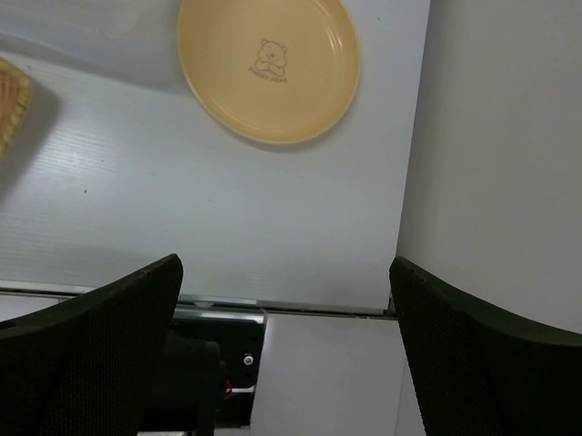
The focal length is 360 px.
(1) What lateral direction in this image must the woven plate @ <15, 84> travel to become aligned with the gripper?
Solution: right
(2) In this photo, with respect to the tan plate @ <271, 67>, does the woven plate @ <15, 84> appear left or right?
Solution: left
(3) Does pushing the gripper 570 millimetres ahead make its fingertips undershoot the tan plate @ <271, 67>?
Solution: no
